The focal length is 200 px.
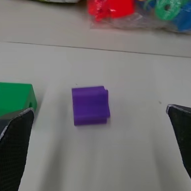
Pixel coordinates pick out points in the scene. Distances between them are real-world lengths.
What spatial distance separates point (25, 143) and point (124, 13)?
23.8cm

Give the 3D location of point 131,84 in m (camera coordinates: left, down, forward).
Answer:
(-0.037, -0.012, 0.207)

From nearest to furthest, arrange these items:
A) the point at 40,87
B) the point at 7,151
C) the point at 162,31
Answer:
the point at 7,151 < the point at 40,87 < the point at 162,31

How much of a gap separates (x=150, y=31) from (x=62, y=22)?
130mm

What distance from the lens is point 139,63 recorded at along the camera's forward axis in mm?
235

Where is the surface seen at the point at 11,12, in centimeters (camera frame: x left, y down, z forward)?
(13.8, -13.6, 30.9)

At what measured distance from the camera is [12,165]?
2.79 inches

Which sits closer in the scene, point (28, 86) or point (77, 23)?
point (28, 86)

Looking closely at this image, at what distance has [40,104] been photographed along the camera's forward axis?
179mm

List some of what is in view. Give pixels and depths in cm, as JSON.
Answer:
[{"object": "purple block", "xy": [91, 105], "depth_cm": 16.4}]

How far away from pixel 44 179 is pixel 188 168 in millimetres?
94

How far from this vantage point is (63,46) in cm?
25.2

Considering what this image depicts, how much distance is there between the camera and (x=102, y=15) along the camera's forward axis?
0.905 ft

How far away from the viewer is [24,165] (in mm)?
85

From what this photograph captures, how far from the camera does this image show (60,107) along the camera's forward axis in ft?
0.588

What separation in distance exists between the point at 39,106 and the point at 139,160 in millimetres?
98

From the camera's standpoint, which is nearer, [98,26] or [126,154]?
[126,154]

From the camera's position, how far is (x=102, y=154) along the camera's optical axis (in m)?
0.150
